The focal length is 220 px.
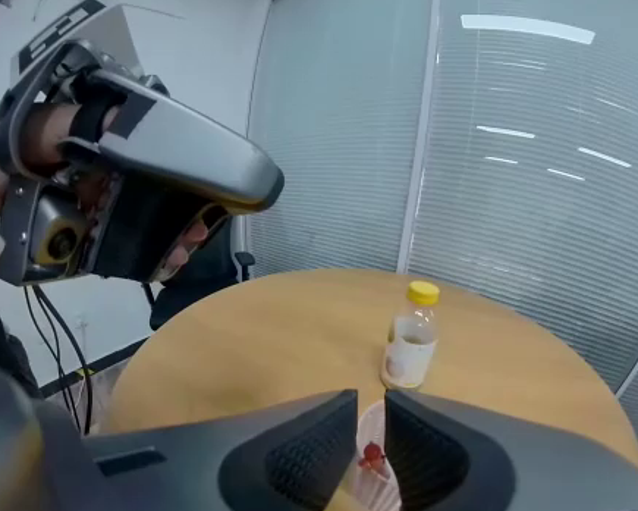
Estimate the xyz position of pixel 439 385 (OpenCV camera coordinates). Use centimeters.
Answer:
(20.5, 23.0, 31.3)

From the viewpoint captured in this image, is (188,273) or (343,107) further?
(188,273)

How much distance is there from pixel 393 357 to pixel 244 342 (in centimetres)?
29.1

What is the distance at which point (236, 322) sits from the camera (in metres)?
0.486

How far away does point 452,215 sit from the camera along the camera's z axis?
72.2 centimetres

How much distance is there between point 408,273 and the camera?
0.885 m

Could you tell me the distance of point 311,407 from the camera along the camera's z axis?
0.271 ft

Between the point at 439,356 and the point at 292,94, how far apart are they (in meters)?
1.339

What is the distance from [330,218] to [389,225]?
0.999ft

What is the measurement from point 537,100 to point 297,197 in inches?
44.46

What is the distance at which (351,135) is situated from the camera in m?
0.925

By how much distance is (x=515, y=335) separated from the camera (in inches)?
17.55

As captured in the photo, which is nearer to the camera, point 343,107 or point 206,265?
point 343,107

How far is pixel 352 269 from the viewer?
88.9 centimetres

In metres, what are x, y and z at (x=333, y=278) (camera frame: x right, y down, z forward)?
(0.051, 0.081, 0.786)

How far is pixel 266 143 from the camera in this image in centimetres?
126.2

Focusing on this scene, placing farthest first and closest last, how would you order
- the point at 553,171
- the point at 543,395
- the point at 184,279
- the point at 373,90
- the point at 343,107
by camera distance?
the point at 184,279 > the point at 343,107 > the point at 373,90 > the point at 553,171 > the point at 543,395

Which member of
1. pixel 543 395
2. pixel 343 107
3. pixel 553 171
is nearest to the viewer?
pixel 543 395

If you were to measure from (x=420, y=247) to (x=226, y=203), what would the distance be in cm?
85.1

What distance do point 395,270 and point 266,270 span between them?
0.896 metres

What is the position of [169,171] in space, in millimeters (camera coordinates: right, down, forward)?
(-60, -33, 81)

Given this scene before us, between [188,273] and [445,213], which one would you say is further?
[188,273]

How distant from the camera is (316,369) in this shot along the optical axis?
1.195 feet
